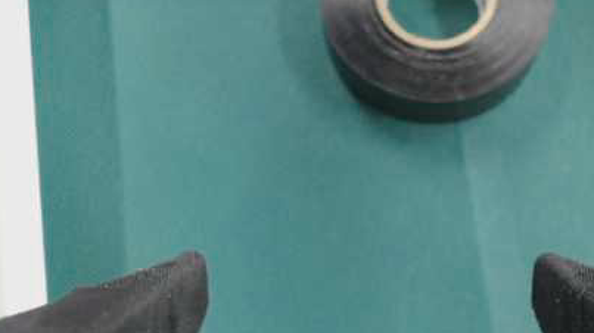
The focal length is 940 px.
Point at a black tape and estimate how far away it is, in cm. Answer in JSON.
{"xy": [410, 81], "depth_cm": 27.7}
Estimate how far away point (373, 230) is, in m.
0.284
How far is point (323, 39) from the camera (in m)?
0.300
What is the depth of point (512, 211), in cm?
28.5
